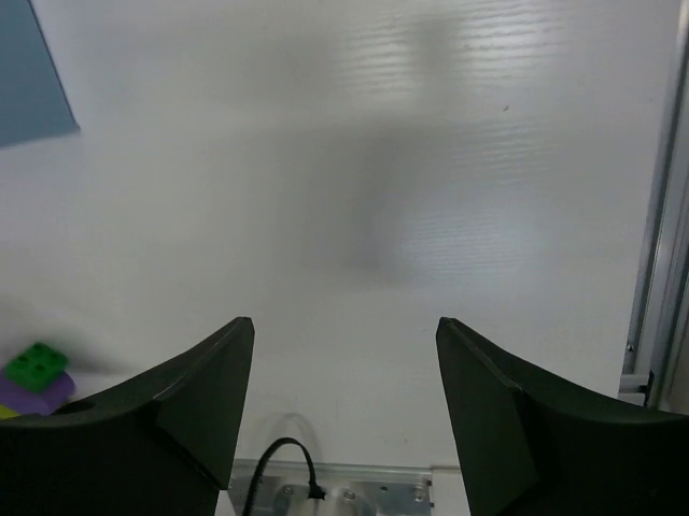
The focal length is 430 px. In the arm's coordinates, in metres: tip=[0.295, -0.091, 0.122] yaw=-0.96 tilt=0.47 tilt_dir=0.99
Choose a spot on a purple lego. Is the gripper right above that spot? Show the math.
Purple lego: pixel (25, 402)
Going straight down, the gripper lands at: (385, 209)
Offset right in the picture ≈ -0.316 m
Offset up in the picture ≈ -0.188 m
Picture right, in the arm's axes = (cos(yaw), sin(yaw)) = (cos(-0.96), sin(-0.96)) = (0.574, -0.819)
Picture up, in the arm's axes = (-sin(yaw), cos(yaw)) = (0.819, 0.574)
Move = offset right × picture right + offset up × picture up = -0.316 × (0.574, -0.819) + (-0.188) × (0.819, 0.574) = (-0.335, 0.151) m
Goal = tip + move = (0.295, -0.091) + (-0.335, 0.151) = (-0.040, 0.060) m
Length of the move = √((-0.335)² + 0.151²) = 0.367 m
Lined up (within 0.02 m)? 0.367 ≥ 0.02, so no
